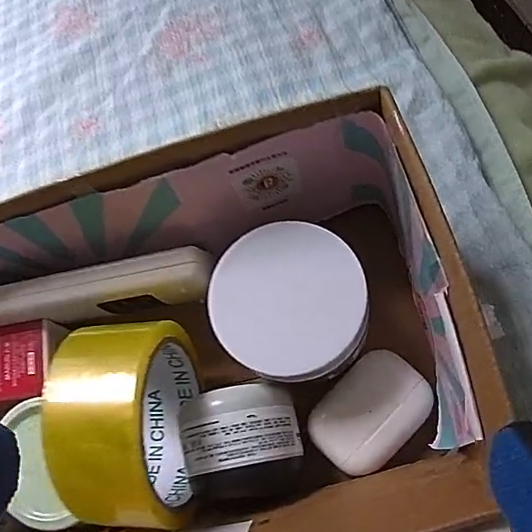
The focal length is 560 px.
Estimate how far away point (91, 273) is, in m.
0.26
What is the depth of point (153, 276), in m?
0.26
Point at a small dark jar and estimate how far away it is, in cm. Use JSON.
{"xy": [245, 433], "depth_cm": 22.3}
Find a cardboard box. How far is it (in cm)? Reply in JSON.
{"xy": [467, 347], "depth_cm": 17.8}
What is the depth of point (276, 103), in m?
0.33
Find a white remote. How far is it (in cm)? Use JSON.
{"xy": [77, 292], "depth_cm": 26.3}
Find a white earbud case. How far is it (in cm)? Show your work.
Location: (368, 415)
Edges: (328, 459), (414, 368)
Span in the image = √((414 - 328)² + (459 - 368)²) = 125 px
Physical span ≈ 5.8 cm
Depth = focal length · physical span / span in the image = 560 · 5.8 / 125 = 26.0 cm
